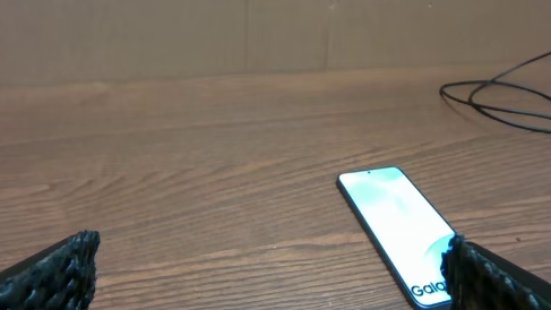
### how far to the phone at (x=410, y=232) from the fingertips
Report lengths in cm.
26.4 centimeters

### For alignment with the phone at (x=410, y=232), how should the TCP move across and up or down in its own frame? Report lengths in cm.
11.8 centimeters right, 15.4 centimeters down

